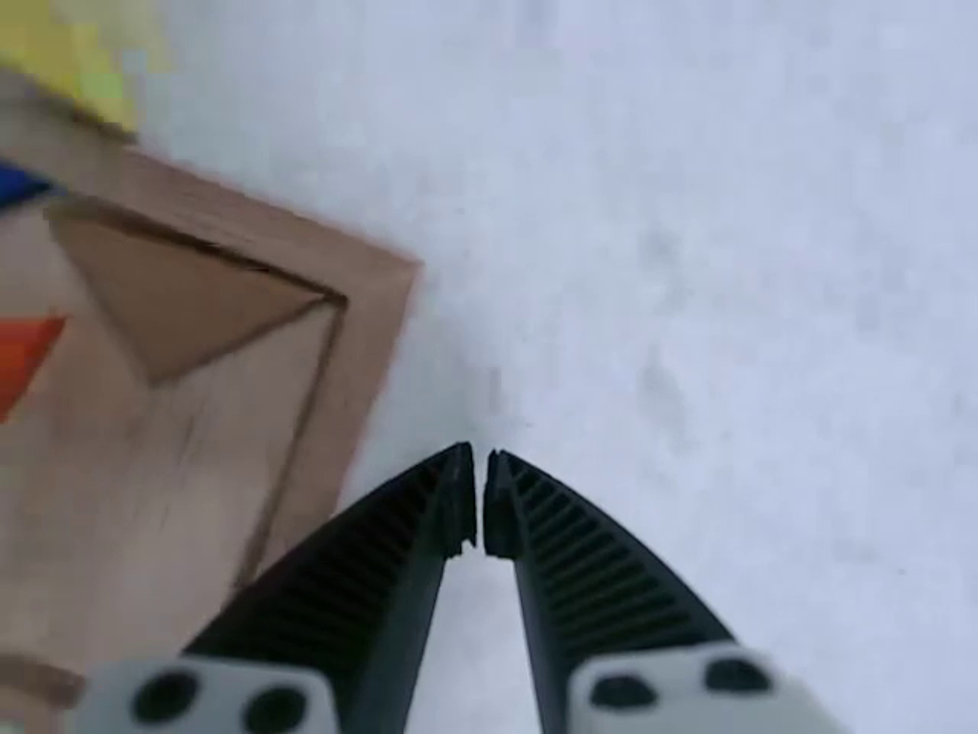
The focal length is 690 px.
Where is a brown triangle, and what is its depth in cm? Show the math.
Pixel: (170, 298)
Edge pixels: (149, 380), (202, 242)
Apparent size = √((202 − 149)² + (380 − 242)²) = 148 px
True size ≈ 2.8 cm
Depth = focal length × true size ÷ apparent size = 690 × 2.8 ÷ 148 = 13.1 cm
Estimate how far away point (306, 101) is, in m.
0.120
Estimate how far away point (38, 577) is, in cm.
13.9
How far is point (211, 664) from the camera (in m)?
0.074
